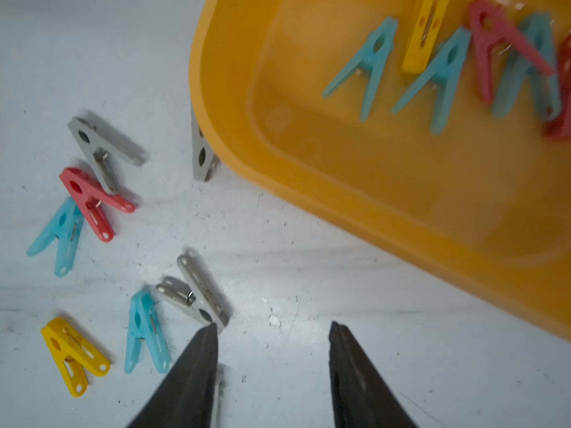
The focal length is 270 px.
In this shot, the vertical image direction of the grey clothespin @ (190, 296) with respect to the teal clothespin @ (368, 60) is down.
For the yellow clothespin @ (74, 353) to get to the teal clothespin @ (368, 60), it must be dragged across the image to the right.
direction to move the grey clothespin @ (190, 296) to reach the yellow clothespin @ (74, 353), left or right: left
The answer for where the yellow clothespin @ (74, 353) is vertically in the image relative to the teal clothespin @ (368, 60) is down.
